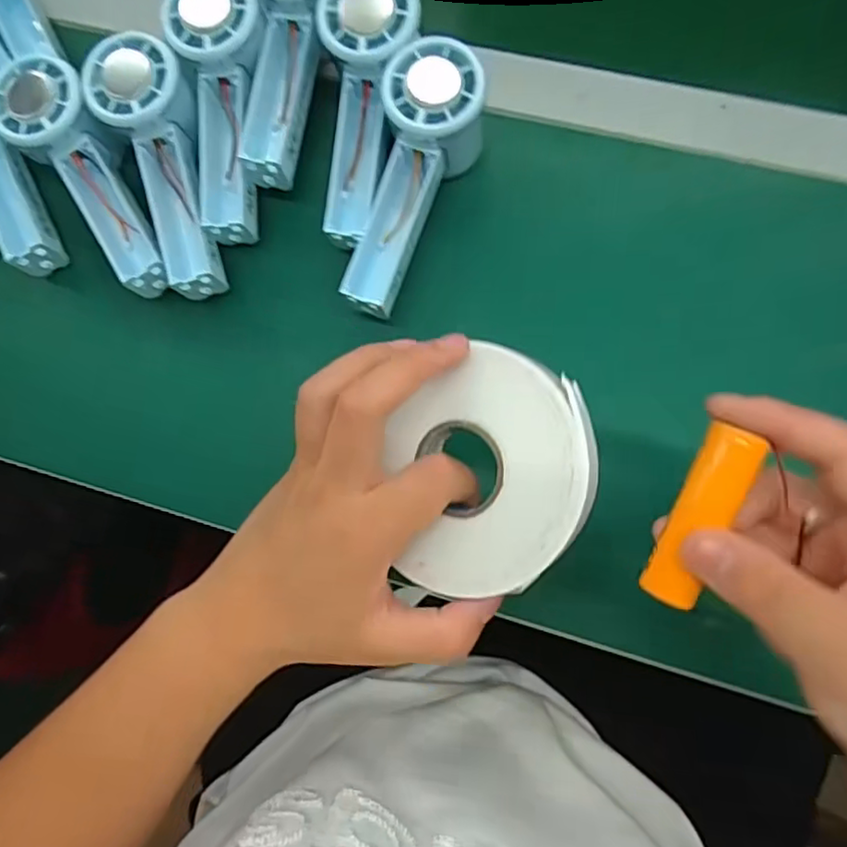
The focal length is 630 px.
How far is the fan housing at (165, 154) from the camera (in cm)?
38.0
